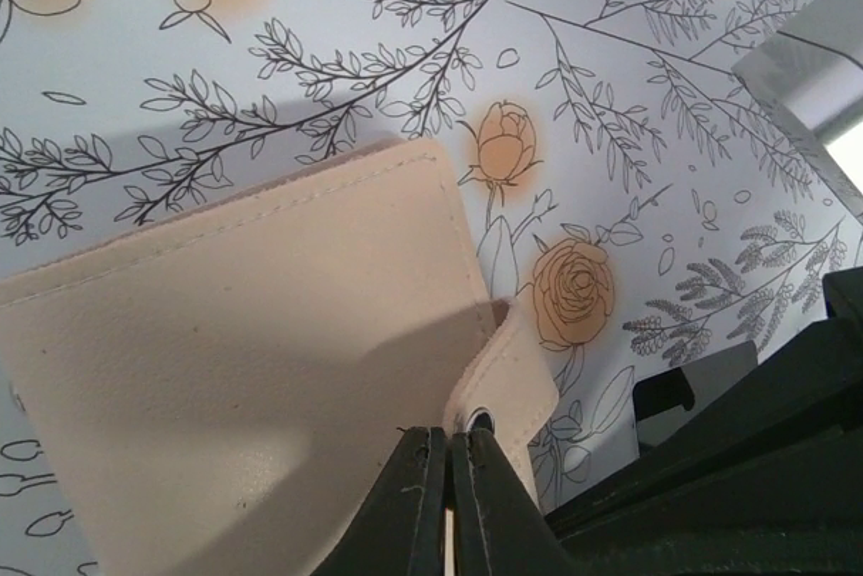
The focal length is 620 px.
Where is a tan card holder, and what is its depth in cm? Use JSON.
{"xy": [229, 347], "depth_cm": 9.4}
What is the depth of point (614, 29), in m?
0.161
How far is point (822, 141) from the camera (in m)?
0.078
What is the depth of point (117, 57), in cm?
10.3
